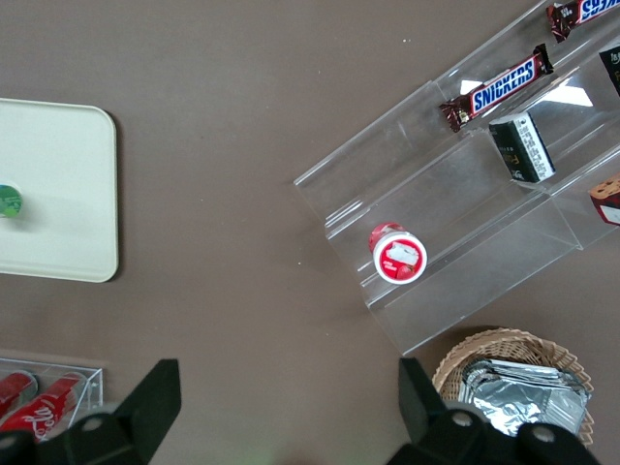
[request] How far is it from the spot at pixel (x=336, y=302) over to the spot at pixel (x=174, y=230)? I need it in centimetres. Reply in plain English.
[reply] In the real scene, the spot at pixel (x=336, y=302) and the spot at pixel (x=174, y=230) are separated by 27.4 centimeters, point to point.
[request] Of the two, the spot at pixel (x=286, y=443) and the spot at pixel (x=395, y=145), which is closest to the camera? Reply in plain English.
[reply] In this photo, of the spot at pixel (x=286, y=443) and the spot at pixel (x=395, y=145), the one closer to the camera is the spot at pixel (x=395, y=145).
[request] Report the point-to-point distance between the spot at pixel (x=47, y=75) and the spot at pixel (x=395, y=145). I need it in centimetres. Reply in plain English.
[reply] The distance separating the spot at pixel (x=47, y=75) and the spot at pixel (x=395, y=145) is roughly 51.3 centimeters.
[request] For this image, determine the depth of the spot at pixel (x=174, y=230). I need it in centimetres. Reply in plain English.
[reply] The camera sees the spot at pixel (x=174, y=230) at a depth of 57.2 centimeters.
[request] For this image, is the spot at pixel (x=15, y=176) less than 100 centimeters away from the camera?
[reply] Yep
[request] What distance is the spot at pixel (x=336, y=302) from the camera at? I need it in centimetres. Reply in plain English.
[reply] From the lens, the spot at pixel (x=336, y=302) is about 58.3 centimeters away.
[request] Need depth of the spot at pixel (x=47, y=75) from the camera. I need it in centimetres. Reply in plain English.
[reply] The depth at the spot at pixel (x=47, y=75) is 53.6 centimeters.
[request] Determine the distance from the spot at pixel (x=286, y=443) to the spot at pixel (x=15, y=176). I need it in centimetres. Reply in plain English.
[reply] Taking depth into account, the spot at pixel (x=286, y=443) and the spot at pixel (x=15, y=176) are 61.1 centimeters apart.
